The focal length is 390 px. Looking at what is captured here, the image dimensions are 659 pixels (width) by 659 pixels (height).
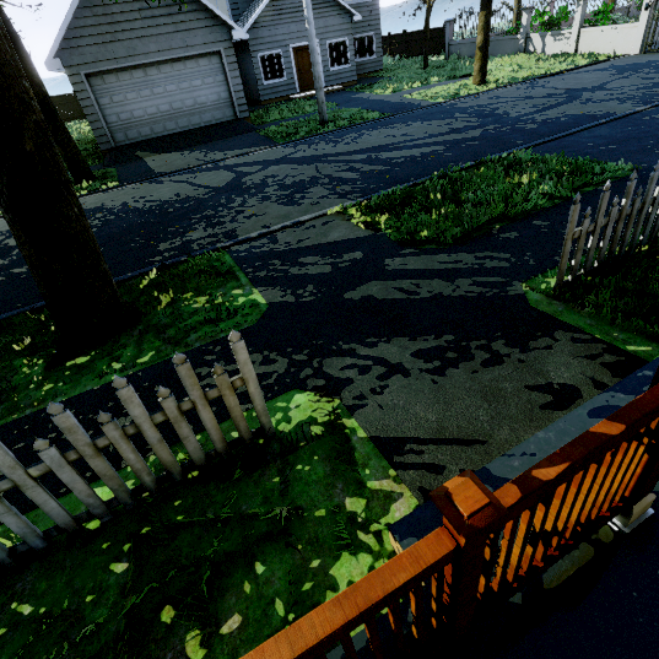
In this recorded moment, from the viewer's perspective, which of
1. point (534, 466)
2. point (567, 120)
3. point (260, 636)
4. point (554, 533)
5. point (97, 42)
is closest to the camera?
point (534, 466)

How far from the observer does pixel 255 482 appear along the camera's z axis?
2.96 m

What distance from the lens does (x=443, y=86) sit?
58.0ft

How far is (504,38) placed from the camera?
2326 cm

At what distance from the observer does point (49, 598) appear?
8.34 feet

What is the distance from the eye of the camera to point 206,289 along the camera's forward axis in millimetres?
5623

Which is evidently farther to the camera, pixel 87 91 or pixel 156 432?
pixel 87 91

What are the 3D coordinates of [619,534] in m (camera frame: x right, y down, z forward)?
(1.39, 0.98, 1.94)

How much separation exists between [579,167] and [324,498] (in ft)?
23.9

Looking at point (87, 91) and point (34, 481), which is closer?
point (34, 481)

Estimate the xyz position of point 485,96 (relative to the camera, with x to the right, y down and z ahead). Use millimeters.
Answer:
(6086, -9117, 14898)

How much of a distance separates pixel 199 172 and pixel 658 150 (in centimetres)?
1118

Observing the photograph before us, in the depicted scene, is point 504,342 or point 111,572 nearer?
point 111,572

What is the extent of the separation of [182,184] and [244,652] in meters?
11.0

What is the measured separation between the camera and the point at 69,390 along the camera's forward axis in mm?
4198

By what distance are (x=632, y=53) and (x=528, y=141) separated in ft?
50.5

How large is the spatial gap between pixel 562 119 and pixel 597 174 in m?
5.31

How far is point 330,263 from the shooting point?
5631 millimetres

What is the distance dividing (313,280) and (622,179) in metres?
5.50

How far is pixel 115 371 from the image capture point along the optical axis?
4306mm

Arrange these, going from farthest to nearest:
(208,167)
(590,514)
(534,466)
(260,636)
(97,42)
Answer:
(97,42), (208,167), (260,636), (590,514), (534,466)

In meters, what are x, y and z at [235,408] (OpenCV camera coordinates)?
(-0.70, 0.58, 2.94)

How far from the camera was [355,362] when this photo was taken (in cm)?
387
